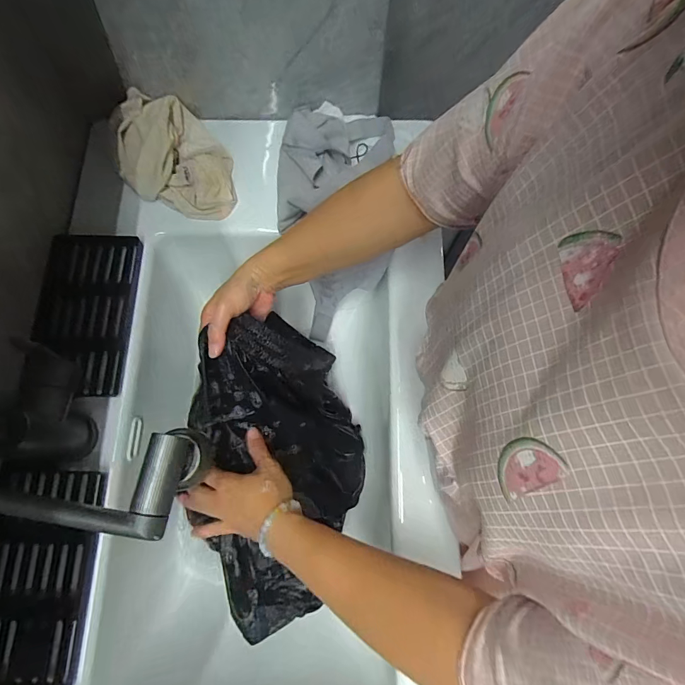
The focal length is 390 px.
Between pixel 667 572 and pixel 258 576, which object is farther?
pixel 258 576

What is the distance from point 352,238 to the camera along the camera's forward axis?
0.403 meters

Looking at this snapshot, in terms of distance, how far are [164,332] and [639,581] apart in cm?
56.0

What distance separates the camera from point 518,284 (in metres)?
0.218

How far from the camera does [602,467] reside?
169 millimetres

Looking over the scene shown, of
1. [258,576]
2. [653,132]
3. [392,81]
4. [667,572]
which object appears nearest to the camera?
[667,572]

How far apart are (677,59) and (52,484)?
0.582 meters

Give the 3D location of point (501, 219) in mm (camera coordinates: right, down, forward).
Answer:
(102, -79, 258)

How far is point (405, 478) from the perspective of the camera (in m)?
0.444

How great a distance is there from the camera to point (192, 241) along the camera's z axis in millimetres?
522

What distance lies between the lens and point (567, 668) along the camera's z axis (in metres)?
0.190

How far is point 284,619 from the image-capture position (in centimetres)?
41.6

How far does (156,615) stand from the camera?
17.87 inches

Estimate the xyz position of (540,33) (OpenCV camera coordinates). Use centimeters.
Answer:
(11.8, -18.5, 24.2)

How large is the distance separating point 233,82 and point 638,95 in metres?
0.491

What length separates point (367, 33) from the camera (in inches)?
18.11

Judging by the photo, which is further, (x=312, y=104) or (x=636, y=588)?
(x=312, y=104)

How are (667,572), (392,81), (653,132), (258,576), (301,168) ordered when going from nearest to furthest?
(667,572)
(653,132)
(258,576)
(301,168)
(392,81)

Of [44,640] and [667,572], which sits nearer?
[667,572]

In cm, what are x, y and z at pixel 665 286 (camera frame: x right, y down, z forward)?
(12.8, -2.2, 15.9)

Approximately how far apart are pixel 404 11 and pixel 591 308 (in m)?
0.527

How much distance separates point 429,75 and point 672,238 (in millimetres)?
565

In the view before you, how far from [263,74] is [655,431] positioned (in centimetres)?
56.4
